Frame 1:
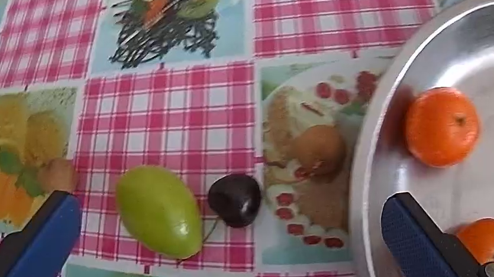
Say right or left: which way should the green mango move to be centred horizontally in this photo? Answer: Right
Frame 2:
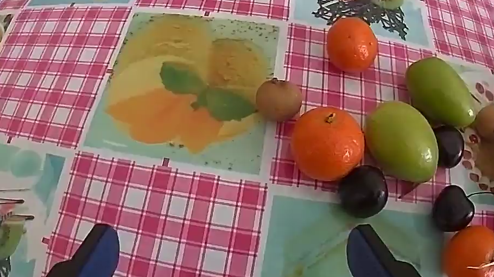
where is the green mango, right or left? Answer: Right
